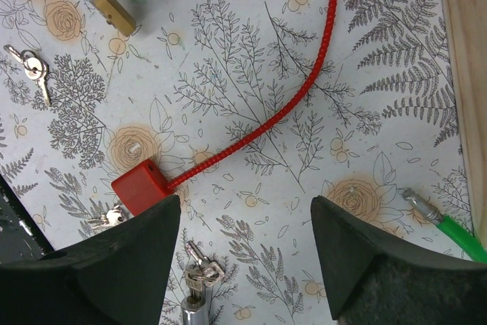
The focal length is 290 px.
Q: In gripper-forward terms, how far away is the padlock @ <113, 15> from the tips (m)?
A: 0.10 m
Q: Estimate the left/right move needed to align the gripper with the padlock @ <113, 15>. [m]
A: 0.08 m left
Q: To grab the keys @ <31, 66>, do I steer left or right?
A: left
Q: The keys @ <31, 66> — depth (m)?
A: 0.22 m
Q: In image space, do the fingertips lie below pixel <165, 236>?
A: no
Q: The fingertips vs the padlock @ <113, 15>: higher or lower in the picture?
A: lower
